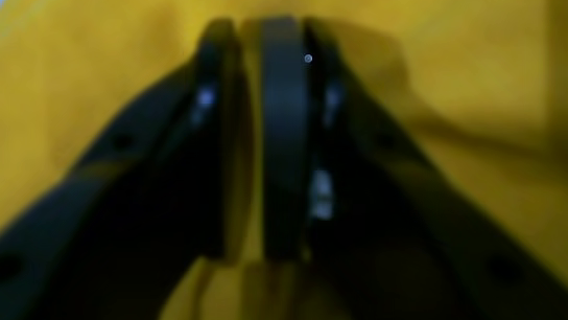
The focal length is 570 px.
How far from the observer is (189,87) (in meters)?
0.096

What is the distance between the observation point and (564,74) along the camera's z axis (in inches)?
4.30

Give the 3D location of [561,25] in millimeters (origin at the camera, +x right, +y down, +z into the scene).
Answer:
(53, -26, 108)

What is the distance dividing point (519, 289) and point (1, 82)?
11.3cm

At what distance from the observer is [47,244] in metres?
0.066

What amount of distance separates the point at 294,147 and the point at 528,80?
0.051 meters

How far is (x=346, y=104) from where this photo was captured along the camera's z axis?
0.092 metres

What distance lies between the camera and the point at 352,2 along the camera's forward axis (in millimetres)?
117

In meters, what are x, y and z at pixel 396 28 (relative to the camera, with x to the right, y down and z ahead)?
(0.023, -0.027, 0.115)

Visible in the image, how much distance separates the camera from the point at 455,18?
0.367ft

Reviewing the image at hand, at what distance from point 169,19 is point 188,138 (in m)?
0.040

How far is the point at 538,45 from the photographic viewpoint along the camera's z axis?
109 millimetres

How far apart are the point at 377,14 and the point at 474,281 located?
68 mm

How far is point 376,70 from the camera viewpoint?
0.117 meters

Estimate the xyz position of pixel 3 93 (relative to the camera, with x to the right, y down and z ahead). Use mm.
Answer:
(-64, -15, 125)

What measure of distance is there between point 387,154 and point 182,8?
0.058 metres

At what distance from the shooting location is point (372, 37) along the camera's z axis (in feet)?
0.382
